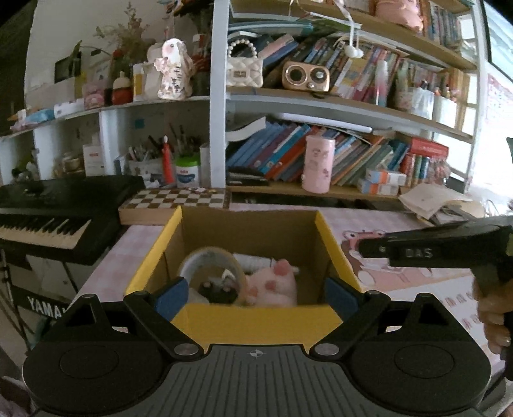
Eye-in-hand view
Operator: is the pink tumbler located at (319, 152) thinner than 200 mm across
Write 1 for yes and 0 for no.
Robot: 1
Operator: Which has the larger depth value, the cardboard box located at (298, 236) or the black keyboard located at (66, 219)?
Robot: The black keyboard
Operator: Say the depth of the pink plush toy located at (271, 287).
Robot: 29.6 cm
